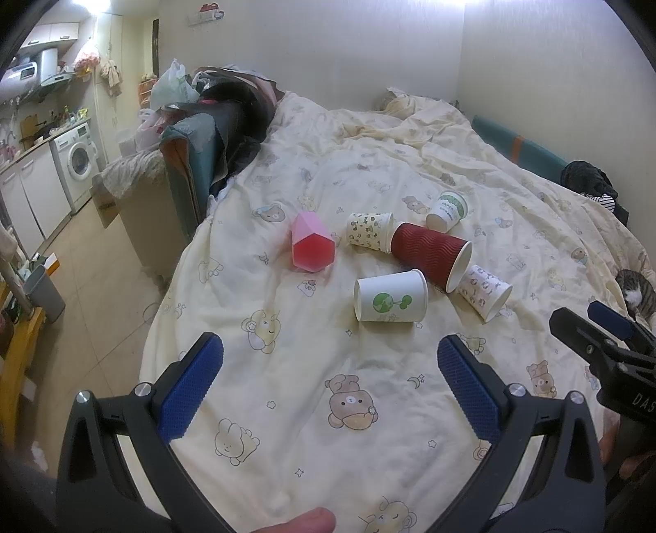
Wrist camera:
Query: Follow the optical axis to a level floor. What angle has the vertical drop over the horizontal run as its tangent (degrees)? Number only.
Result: 44
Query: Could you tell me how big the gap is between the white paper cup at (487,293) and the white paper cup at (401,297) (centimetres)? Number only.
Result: 8.9
